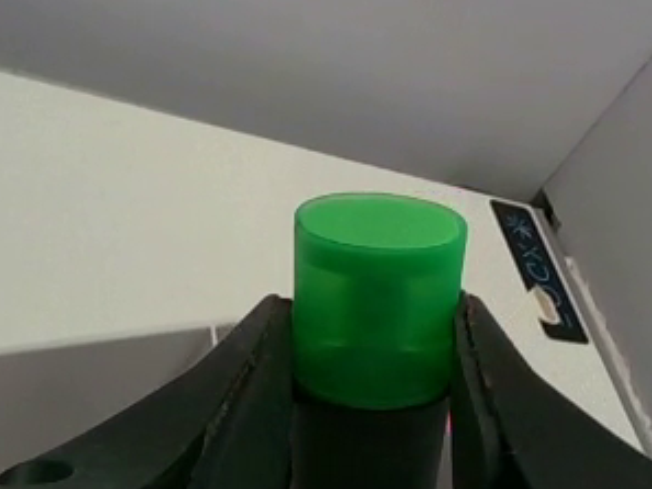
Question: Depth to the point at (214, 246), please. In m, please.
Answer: That's 0.407 m.

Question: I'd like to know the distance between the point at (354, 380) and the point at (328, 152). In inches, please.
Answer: Approximately 17.2 in.

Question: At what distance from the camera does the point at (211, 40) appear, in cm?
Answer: The depth is 48.5 cm.

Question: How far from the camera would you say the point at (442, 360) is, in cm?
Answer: Roughly 13.4 cm.

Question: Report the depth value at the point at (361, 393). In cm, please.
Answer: Its depth is about 13.1 cm.

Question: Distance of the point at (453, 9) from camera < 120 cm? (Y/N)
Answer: Y

